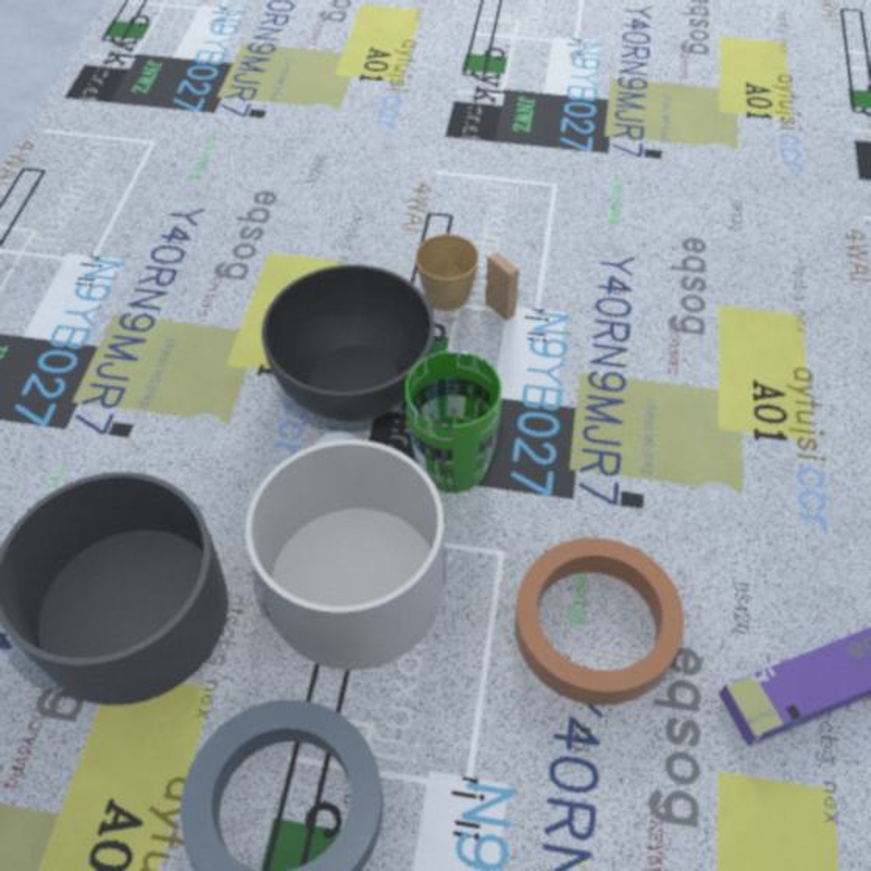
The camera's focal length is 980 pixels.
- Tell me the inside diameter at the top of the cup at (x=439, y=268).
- 4.7 centimetres.
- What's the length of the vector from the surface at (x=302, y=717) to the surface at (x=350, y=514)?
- 14.6 centimetres.
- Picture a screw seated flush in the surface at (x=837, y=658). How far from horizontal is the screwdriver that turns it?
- 90°.
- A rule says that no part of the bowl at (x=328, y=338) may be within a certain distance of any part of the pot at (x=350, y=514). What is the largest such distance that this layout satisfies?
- 5.0 centimetres.
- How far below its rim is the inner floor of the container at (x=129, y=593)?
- 6.4 centimetres.
